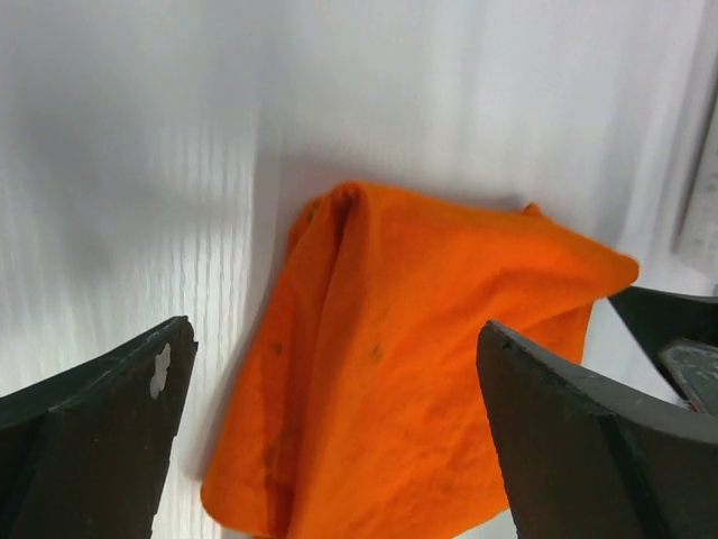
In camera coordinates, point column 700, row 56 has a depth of 40.5 centimeters.
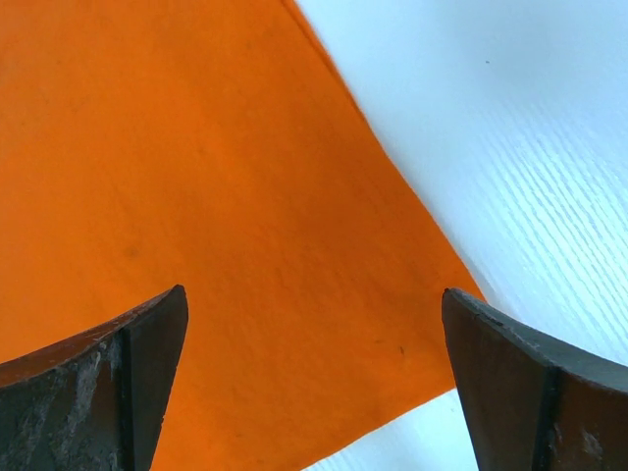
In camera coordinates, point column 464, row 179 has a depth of 20.3 centimeters.
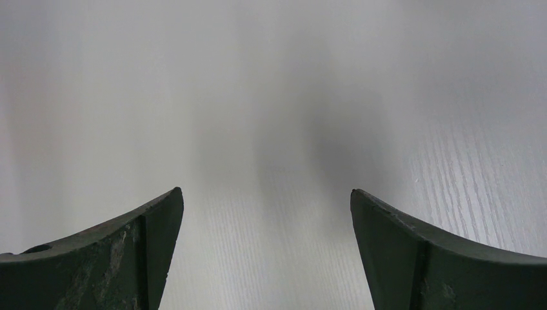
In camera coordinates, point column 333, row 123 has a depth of 20.2 centimeters.
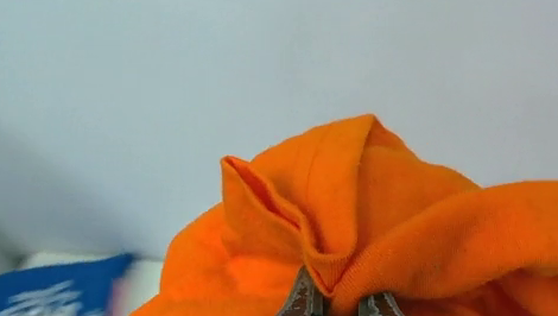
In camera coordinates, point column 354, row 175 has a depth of 13.7 centimeters.
